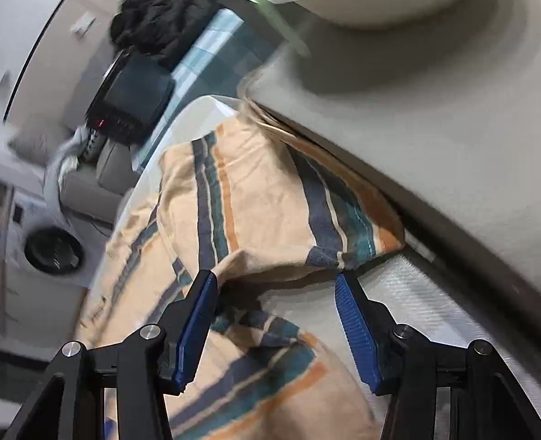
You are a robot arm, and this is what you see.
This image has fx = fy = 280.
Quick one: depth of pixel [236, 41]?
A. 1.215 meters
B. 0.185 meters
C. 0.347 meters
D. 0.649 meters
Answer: D
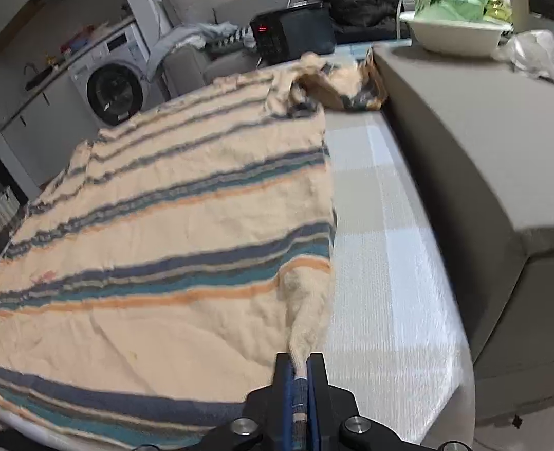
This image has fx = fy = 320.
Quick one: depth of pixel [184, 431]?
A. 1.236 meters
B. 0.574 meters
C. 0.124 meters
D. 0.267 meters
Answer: C
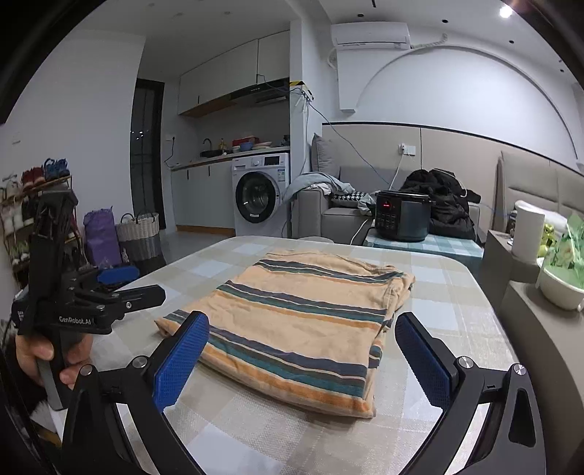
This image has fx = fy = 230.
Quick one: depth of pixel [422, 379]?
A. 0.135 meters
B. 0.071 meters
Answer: B
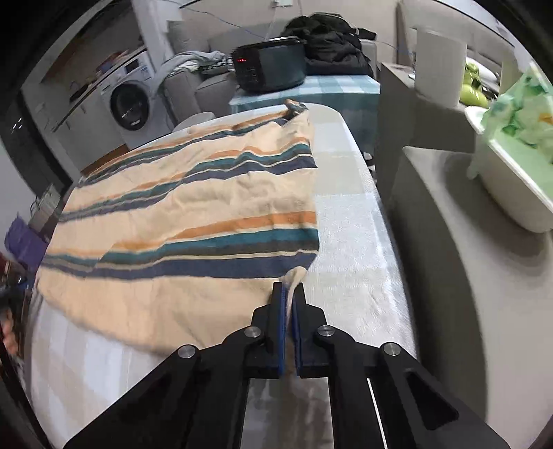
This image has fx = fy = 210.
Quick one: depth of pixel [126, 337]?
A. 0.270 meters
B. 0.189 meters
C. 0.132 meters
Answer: C
